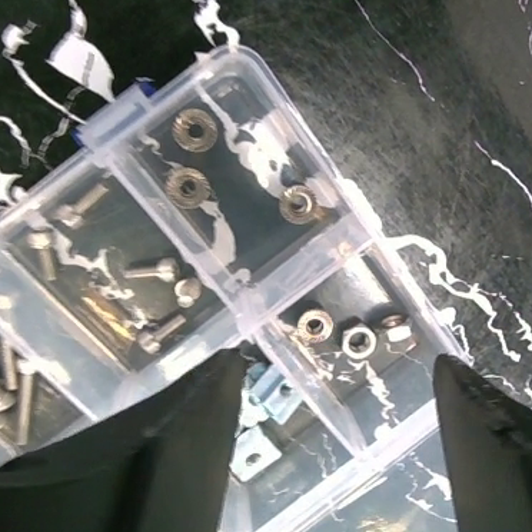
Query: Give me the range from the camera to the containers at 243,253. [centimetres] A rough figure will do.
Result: Around 20 centimetres
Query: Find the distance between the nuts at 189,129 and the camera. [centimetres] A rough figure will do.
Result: Around 18 centimetres
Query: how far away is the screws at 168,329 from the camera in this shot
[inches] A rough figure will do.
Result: Around 8 inches
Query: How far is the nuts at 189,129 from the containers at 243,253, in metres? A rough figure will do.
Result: Around 0.05 metres
